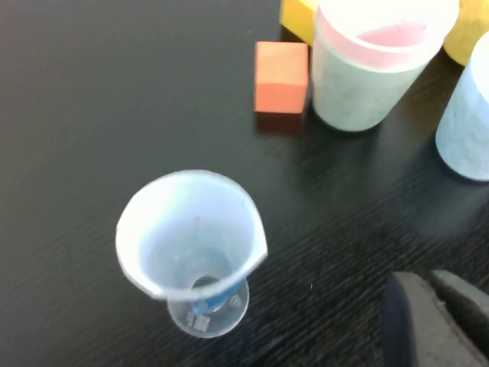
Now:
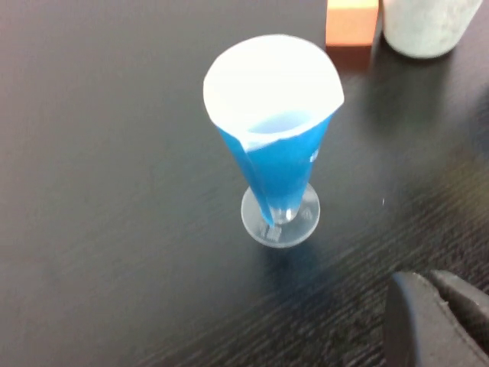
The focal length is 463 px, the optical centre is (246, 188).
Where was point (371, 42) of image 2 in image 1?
[301, 111]
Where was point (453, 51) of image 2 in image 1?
[379, 126]
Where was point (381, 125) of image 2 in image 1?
[310, 201]
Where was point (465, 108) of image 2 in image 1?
[389, 186]
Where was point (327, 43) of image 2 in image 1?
[256, 110]
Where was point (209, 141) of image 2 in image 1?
hidden
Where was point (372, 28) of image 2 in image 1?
[302, 100]
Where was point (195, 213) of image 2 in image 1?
[119, 299]
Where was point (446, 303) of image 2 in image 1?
on the gripper
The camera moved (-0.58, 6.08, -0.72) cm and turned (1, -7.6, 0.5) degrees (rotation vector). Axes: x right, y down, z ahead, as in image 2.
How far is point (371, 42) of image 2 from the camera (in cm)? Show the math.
Match in image 1: (301, 111)
Lens distortion: small
Without the rotation = (301, 111) rotated by (-1, 7.6, -0.5) degrees = (364, 117)
Disparity in y = 117 − 42 = 75 px
Pixels from centre = 117 − 188 = -71 px
Depth = (focal length × move down − pixels from centre × move ahead) / disparity = (463 × 6.08 − (-71) × (-0.72)) / 75 = (2815.04 − 51.12) / 75 = 2763.92 / 75 = 36.9 cm
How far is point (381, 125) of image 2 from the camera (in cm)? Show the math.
Match in image 1: (310, 201)
Lens distortion: small
Without the rotation = (310, 201) rotated by (-1, 7.6, -0.5) degrees = (374, 209)
Disparity in y = 209 − 125 = 84 px
Pixels from centre = 209 − 188 = 21 px
Depth = (focal length × move down − pixels from centre × move ahead) / disparity = (463 × 6.08 − 21 × (-0.72)) / 84 = (2815.04 − (-15.12)) / 84 = 2830.16 / 84 = 33.7 cm
